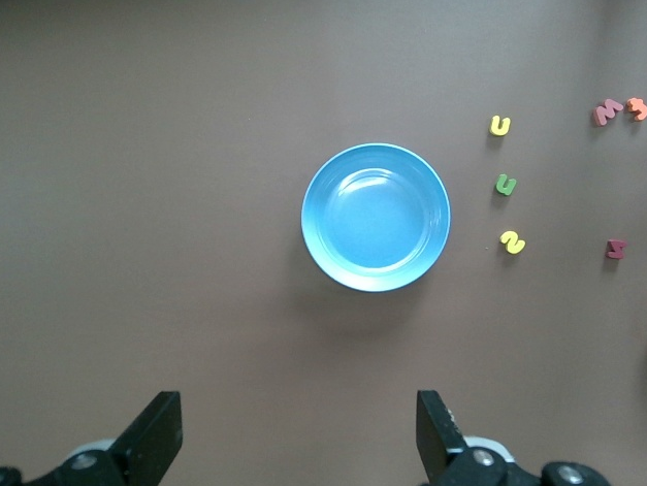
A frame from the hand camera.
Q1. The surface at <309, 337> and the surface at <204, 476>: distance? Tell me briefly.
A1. Close to 27 centimeters.

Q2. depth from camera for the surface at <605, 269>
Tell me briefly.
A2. Roughly 56 centimeters from the viewpoint.

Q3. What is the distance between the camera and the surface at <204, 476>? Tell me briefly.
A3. The depth is 60 centimeters.

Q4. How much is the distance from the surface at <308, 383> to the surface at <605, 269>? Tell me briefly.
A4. That's roughly 45 centimeters.

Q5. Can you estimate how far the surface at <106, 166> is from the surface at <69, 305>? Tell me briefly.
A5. About 21 centimeters, straight-line.

